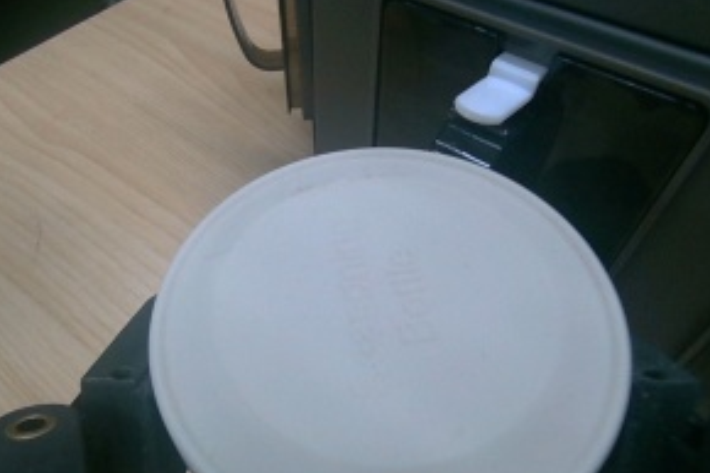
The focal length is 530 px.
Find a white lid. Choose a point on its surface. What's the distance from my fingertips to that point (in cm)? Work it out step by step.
Where the fingertips would meet: at (355, 315), depth ≈ 11.2 cm
White lid: at (390, 359), depth ≈ 7.3 cm
Forward = object depth - fingertip depth = 7.3 - 11.2 = -3.9 cm
Right of the fingertips ≈ 0.2 cm
Down from the fingertips ≈ 0.4 cm
Straight-line distance = √(forward² + right² + down²) = √((-3.9)² + 0.2² + 0.4²) = 3.9 cm
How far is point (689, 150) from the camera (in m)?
0.146
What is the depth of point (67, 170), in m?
0.358
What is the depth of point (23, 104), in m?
0.406
